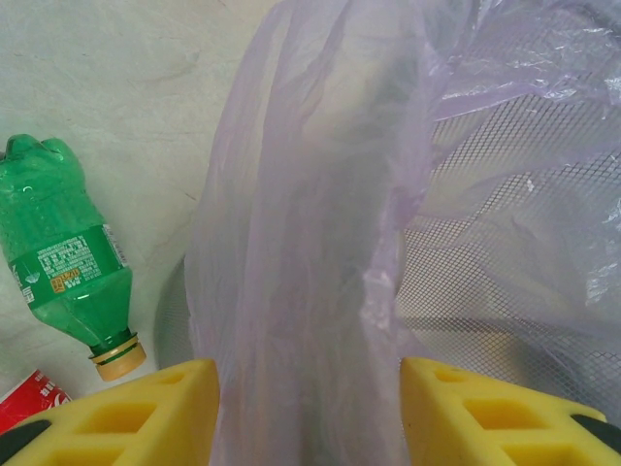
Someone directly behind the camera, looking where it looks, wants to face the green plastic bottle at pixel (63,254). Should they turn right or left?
left
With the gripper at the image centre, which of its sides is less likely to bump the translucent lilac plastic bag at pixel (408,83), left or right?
left
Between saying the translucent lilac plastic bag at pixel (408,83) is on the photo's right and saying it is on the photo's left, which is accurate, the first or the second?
the first
